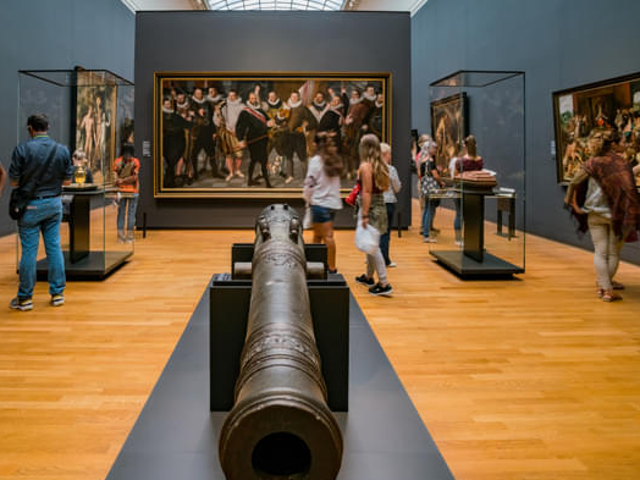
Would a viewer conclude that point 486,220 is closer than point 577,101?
Yes

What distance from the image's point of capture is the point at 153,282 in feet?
27.8

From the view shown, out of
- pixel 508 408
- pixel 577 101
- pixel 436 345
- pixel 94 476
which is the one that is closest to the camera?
pixel 94 476

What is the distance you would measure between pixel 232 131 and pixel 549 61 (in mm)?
7236

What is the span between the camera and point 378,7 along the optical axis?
27500mm

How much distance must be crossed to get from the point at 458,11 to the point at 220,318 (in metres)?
18.3

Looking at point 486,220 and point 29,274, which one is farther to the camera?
point 486,220

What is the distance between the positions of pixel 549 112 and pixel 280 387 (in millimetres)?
13168

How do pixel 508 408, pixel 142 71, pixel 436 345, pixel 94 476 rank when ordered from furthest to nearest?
pixel 142 71, pixel 436 345, pixel 508 408, pixel 94 476

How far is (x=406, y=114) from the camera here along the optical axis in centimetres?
1504

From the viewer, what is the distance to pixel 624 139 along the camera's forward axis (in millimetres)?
10580

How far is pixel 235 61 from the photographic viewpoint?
14910 mm

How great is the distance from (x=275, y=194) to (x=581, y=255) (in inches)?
276

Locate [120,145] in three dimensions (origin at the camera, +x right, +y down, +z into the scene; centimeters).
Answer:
(-366, -172, 1100)

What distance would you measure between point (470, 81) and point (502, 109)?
91 centimetres

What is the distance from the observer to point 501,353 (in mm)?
5565

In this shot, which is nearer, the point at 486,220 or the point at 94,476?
the point at 94,476

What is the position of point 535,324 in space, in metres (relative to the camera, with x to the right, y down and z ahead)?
(2.28, 0.90, 6.60)

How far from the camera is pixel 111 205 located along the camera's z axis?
10.2 meters

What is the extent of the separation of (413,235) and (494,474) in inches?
425

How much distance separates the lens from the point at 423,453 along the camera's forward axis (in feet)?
9.40

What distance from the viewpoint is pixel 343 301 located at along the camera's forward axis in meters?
3.42

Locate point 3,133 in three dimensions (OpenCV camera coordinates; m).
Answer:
(-6.89, -2.31, 12.90)
